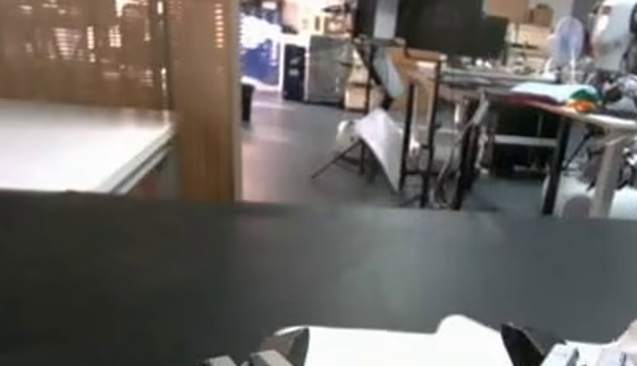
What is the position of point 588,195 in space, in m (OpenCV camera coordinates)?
(1.482, 0.066, 2.689)

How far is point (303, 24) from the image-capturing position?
6790mm

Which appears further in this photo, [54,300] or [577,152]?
[577,152]

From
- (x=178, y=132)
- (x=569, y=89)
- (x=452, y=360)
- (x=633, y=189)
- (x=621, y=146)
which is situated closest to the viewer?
(x=452, y=360)

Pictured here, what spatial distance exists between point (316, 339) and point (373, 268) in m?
0.132

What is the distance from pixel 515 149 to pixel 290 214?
3853 millimetres

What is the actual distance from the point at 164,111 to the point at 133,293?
2.782 feet

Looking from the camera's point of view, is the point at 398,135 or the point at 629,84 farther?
the point at 398,135

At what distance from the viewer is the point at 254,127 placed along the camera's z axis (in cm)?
503.9

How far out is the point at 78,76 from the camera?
1.340m

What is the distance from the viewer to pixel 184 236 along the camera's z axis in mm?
554

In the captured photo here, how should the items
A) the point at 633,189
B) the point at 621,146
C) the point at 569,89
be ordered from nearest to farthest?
the point at 621,146
the point at 569,89
the point at 633,189

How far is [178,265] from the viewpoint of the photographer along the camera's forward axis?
1.626ft

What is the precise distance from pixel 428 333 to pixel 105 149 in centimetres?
66.4

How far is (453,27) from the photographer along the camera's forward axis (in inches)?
87.73

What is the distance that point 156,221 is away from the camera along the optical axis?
0.590m

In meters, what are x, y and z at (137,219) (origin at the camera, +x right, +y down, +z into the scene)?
(-0.193, 0.041, 0.592)

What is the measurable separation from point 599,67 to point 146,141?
2634mm

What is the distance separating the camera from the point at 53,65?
133.0 cm

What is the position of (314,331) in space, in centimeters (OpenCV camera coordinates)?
(-0.2, 11.4, 39.7)

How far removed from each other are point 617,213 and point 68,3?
8.758 feet

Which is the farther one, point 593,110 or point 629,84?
point 629,84

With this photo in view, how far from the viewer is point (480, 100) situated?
2.235 meters
